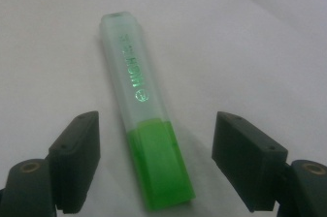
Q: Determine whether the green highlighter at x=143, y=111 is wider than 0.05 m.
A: No.
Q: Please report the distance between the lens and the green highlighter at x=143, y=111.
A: I'd estimate 10.9 cm.
